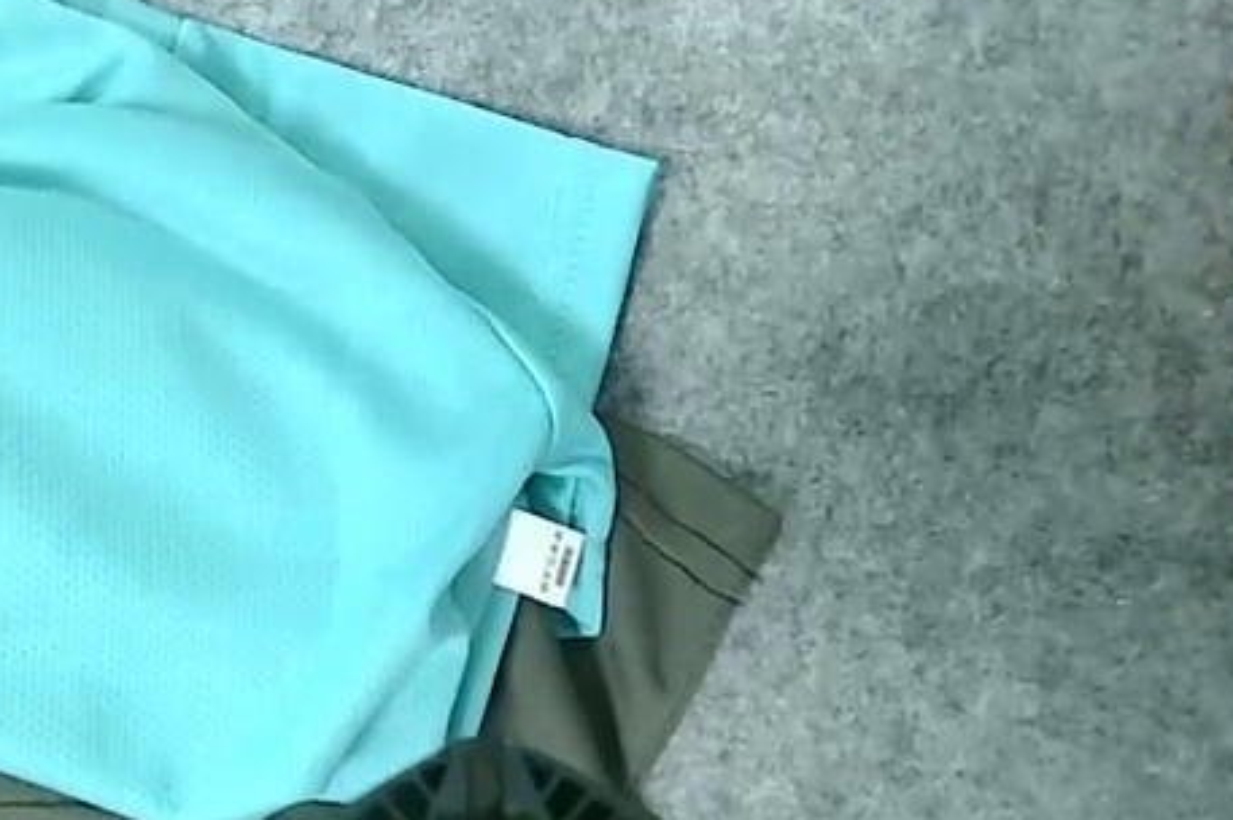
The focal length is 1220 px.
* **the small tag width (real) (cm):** 1.3
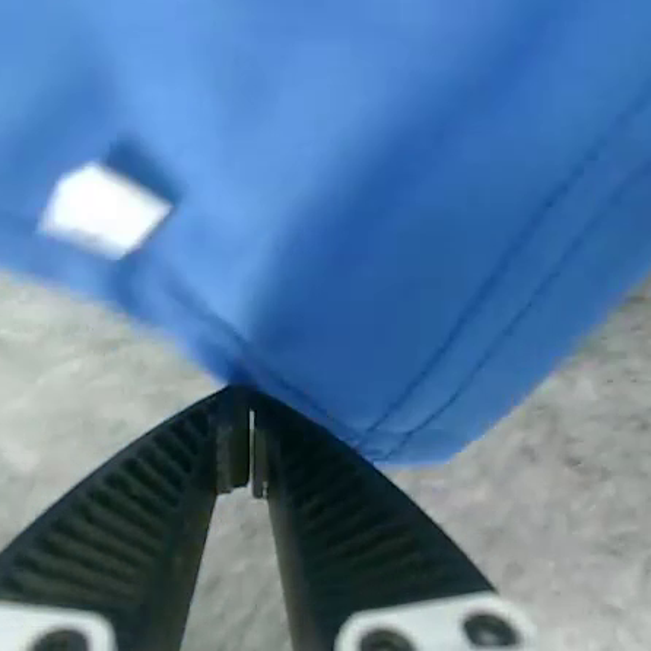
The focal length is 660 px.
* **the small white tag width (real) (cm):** 1.7
